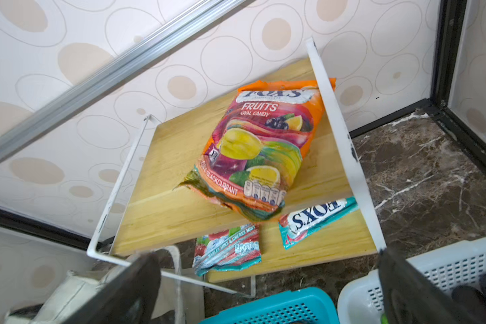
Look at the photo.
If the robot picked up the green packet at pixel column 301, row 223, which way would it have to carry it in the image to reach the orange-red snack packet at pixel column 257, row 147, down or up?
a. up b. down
a.
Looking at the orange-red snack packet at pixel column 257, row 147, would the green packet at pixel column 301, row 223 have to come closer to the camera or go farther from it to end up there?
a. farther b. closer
b.
